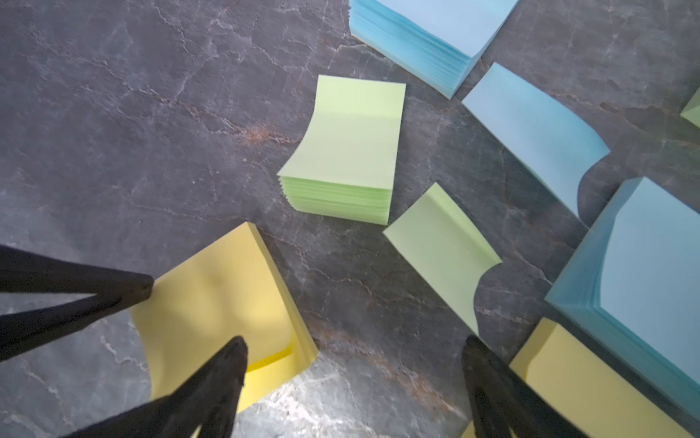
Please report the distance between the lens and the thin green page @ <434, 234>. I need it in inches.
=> 5 inches
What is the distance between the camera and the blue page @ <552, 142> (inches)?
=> 5 inches
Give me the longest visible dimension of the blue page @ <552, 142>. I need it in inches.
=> 3 inches
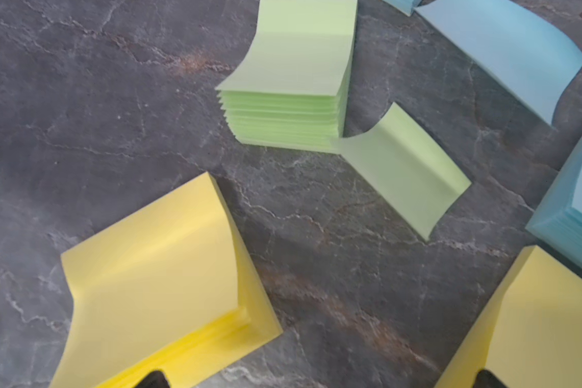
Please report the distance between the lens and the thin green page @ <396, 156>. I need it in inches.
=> 6 inches
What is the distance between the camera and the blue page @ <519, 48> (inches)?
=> 7 inches
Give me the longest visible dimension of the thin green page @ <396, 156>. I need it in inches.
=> 2 inches
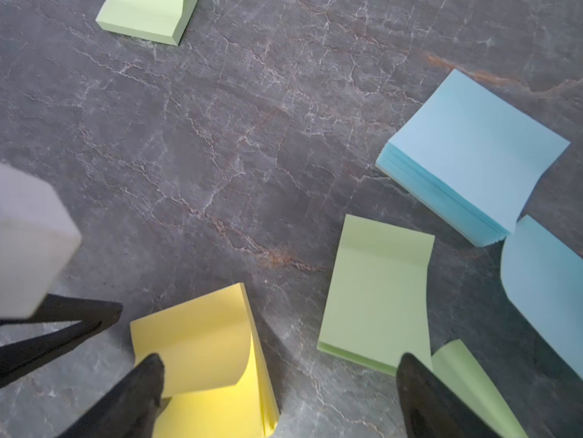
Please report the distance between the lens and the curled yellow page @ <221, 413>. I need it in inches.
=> 6 inches
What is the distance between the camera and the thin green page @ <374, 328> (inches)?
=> 5 inches
